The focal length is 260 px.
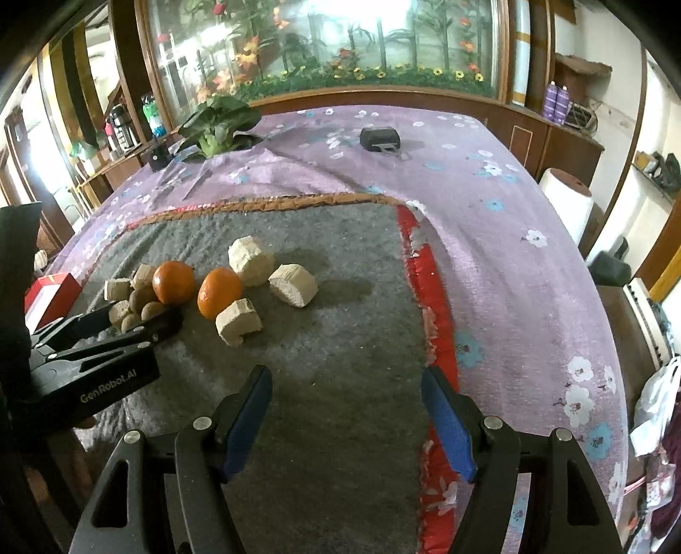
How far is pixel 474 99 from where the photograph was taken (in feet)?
2.683

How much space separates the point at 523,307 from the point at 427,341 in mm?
76

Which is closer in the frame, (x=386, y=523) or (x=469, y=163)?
(x=386, y=523)

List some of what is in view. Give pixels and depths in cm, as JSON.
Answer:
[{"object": "oranges", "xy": [219, 292], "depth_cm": 14.1}]

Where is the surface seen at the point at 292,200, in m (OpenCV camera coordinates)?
(-0.046, -0.094, 0.224)

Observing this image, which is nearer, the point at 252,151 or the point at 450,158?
the point at 450,158

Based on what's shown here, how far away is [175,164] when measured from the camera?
42.3 centimetres

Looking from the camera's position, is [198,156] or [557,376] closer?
[557,376]

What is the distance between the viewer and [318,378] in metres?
0.131

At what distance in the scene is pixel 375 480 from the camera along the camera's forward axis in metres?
0.097

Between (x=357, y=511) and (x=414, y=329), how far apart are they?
98 millimetres

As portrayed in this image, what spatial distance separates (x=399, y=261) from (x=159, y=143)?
0.613 m

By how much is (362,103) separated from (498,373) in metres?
1.241

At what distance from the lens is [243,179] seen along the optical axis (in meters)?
0.279

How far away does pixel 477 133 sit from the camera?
1.139 feet

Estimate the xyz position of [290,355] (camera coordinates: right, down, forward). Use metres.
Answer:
(-0.029, 0.029, 0.140)

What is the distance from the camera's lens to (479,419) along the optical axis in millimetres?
72

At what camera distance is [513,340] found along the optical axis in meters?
0.131
